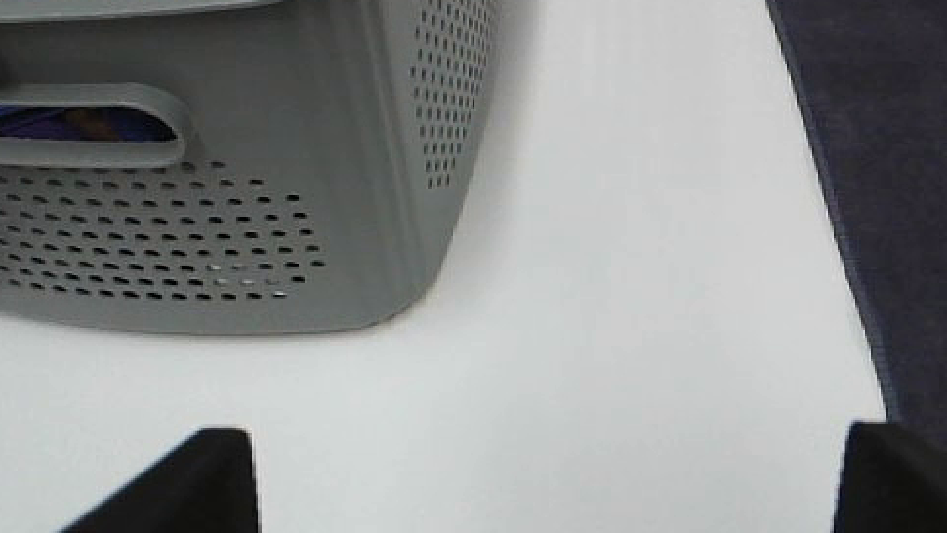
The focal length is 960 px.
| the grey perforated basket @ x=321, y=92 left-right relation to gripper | left |
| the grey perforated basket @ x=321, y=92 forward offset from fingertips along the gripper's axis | 22 centimeters |
